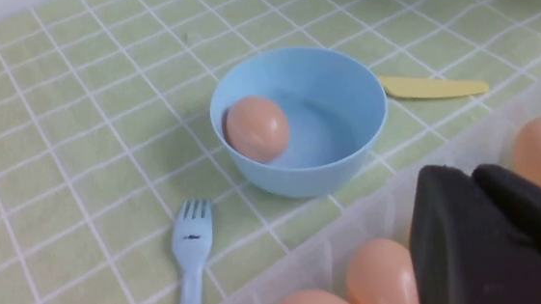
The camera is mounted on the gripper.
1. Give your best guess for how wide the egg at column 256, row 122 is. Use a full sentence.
The width of the egg at column 256, row 122 is 4.9 centimeters.
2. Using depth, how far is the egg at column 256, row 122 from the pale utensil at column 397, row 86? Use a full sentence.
The segment joining the egg at column 256, row 122 and the pale utensil at column 397, row 86 has a length of 13.7 centimeters.
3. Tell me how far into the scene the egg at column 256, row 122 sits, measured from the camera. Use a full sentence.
From the lens, the egg at column 256, row 122 is about 41.3 centimeters away.
